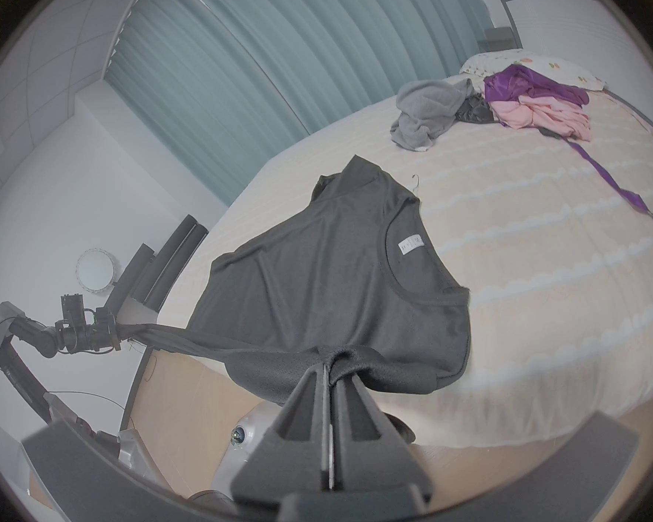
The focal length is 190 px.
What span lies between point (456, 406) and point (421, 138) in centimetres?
45.9

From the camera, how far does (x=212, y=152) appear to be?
1.866 m

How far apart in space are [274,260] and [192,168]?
8.808ft

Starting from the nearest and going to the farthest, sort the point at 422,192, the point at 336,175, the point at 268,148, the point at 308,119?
1. the point at 422,192
2. the point at 336,175
3. the point at 308,119
4. the point at 268,148

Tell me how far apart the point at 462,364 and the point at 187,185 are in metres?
2.971

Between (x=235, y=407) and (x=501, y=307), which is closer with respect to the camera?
(x=501, y=307)

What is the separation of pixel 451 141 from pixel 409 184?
0.179 metres

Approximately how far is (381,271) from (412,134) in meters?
0.329

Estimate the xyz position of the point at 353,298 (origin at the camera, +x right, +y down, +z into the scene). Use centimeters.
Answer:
(3.4, 4.7, 23.9)

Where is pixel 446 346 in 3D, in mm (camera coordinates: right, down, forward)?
(112, 78, 151)

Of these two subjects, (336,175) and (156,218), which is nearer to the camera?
(336,175)

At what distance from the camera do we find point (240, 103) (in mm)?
1380

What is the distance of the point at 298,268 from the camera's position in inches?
13.35

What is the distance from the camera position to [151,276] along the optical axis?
1.611 m

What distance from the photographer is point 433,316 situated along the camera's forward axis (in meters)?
0.174

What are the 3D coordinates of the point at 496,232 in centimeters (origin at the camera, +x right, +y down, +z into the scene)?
(20.5, -3.6, 18.5)

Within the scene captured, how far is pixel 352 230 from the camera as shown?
32.5 centimetres

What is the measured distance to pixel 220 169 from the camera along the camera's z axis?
80.52 inches

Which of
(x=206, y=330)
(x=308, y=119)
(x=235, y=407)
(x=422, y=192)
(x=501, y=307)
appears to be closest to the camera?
(x=501, y=307)

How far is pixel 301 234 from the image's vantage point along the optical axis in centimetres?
40.2

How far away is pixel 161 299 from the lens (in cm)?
166.4

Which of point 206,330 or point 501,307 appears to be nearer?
point 501,307

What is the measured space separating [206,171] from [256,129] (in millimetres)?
1041
